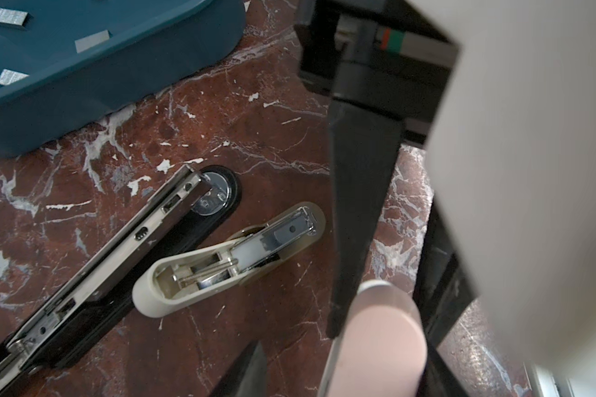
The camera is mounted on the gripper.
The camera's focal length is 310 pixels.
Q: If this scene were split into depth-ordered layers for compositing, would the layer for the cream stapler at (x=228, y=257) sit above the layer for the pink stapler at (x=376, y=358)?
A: no
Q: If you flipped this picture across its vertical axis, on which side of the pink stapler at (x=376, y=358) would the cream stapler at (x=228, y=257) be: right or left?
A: right
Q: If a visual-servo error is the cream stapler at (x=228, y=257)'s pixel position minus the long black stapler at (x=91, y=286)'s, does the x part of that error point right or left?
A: right
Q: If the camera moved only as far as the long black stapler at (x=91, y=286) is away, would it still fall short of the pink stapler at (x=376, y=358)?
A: no
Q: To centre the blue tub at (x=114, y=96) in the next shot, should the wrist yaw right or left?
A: left
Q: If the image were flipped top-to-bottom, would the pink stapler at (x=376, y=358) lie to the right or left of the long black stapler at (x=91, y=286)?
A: right
